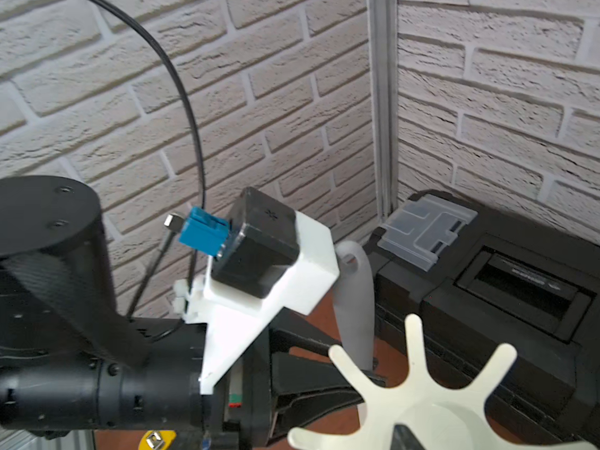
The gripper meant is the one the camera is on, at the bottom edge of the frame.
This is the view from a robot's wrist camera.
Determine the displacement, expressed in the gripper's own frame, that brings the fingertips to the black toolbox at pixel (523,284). It's 26.8 centimetres to the right, 14.0 centimetres down and 29.9 centimetres forward in the gripper's frame.
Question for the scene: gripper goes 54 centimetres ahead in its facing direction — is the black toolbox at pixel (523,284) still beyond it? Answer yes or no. No
